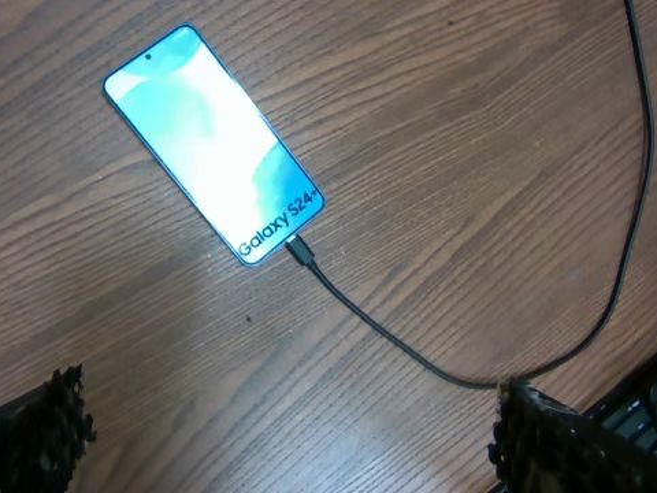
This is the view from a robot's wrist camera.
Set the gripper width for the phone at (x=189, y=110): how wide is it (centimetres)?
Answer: That'd be about 7.6 cm.
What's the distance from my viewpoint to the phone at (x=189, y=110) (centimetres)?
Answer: 30.0 cm, roughly.
